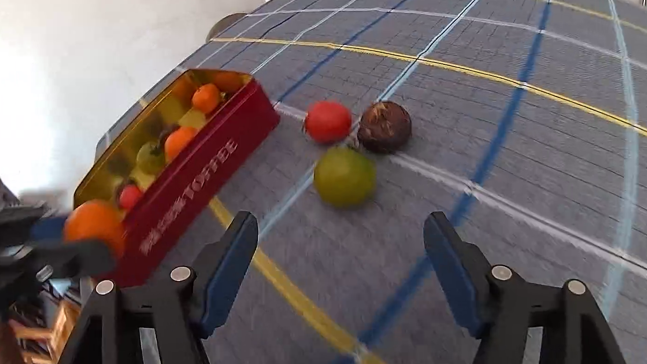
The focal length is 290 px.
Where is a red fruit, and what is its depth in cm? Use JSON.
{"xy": [327, 121], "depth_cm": 20.4}
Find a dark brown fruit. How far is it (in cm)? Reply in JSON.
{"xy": [385, 126], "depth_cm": 18.4}
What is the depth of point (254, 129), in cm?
24.0
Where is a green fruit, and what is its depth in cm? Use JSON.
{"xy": [344, 176], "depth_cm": 15.5}
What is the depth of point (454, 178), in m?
0.16
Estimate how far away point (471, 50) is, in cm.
24.7
